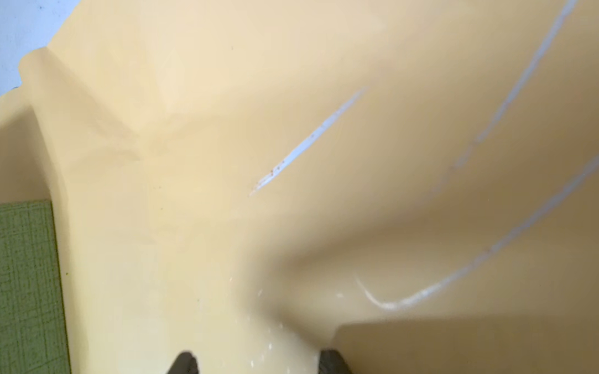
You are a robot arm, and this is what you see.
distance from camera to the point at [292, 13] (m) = 0.094
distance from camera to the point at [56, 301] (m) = 0.170
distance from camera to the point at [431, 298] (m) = 0.087
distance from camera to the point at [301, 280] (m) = 0.104
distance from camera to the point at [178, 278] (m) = 0.131
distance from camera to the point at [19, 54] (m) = 0.200
